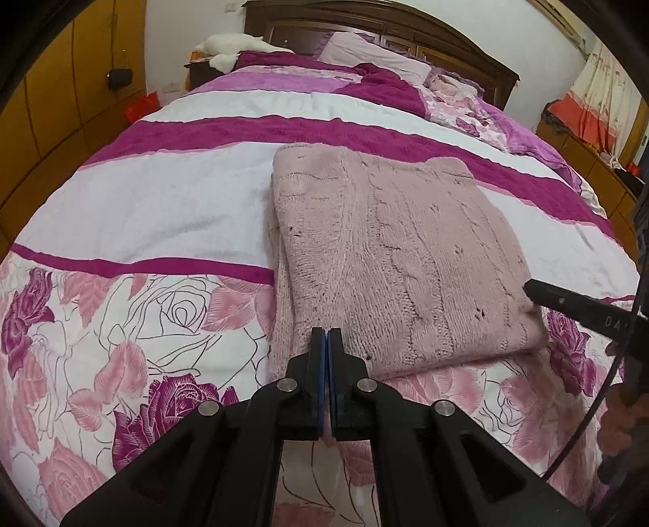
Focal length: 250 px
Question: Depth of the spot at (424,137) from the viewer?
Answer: The camera is 42.0 centimetres from the spot at (424,137).

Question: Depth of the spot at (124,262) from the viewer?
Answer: The camera is 15.4 centimetres from the spot at (124,262).

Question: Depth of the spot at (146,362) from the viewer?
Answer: The camera is 11.4 centimetres from the spot at (146,362).

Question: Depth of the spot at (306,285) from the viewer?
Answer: The camera is 13.6 centimetres from the spot at (306,285).

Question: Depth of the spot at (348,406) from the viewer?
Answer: The camera is 7.0 centimetres from the spot at (348,406).

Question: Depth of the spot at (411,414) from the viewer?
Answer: The camera is 6.5 centimetres from the spot at (411,414).

